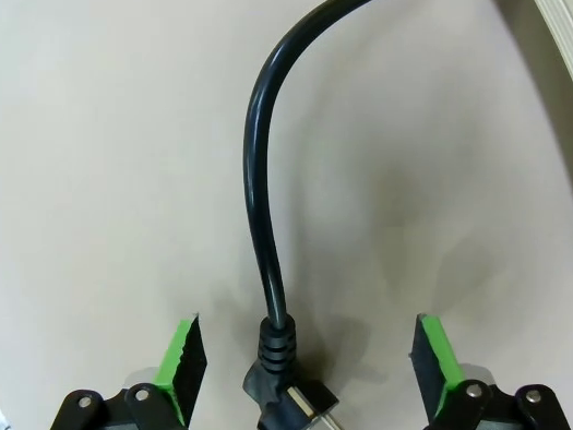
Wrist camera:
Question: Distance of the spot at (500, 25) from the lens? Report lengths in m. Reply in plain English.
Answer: About 0.132m from the camera.

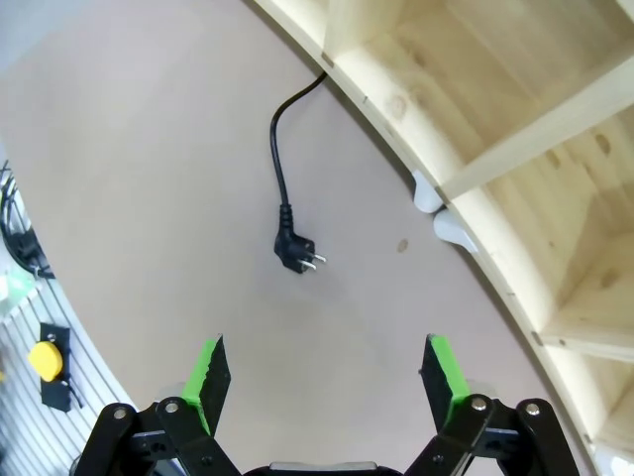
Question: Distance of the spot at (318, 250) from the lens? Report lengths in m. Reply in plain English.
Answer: About 0.383m from the camera.

